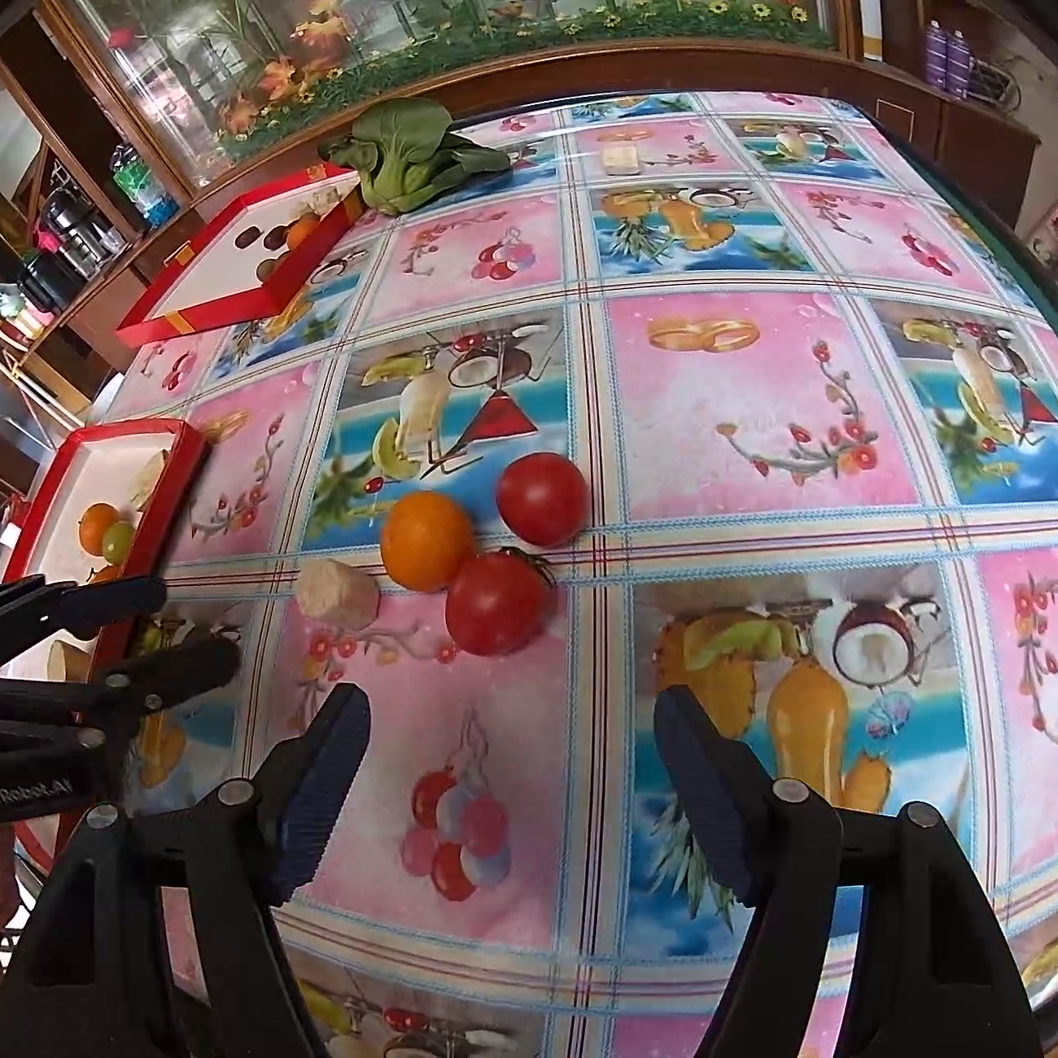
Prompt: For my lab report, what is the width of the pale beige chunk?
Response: 23 millimetres

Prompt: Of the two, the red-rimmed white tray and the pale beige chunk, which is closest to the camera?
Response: The pale beige chunk

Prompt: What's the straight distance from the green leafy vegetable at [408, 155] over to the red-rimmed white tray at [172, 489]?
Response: 304 millimetres

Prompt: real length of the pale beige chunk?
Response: 33 millimetres

